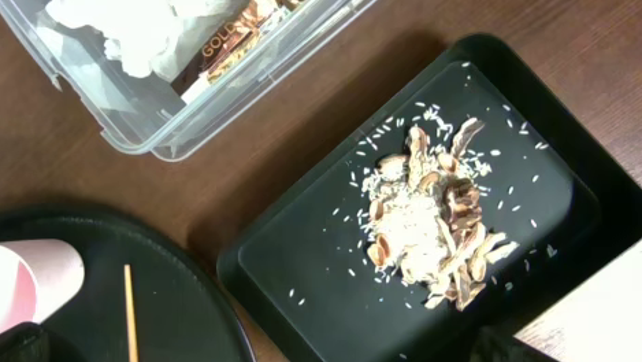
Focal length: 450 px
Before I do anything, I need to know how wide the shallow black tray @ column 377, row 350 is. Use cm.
Close to 19.0 centimetres.

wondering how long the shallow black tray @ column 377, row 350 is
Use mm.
It's 277 millimetres long.

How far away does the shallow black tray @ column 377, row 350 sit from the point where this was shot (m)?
Somewhere near 0.368 metres.

